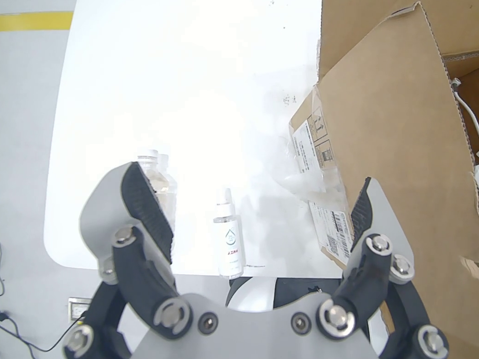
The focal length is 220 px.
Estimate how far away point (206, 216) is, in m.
0.375
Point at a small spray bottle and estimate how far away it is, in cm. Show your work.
Location: (225, 228)
Opposite edges: (222, 189), (231, 279)
Size in the image = √((231 - 222)² + (279 - 189)²) = 90 px
True size ≈ 14.0 cm
Distance from the camera = focal length · true size / size in the image = 220 · 14.0 / 90 = 34.2 cm
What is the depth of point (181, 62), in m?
0.388
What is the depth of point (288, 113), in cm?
39.6
